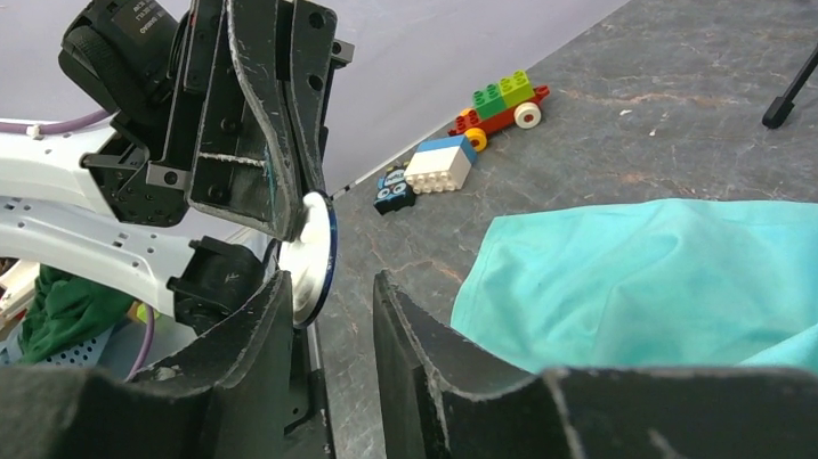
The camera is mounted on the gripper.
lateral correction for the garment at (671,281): right
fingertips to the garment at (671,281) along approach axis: 9 centimetres
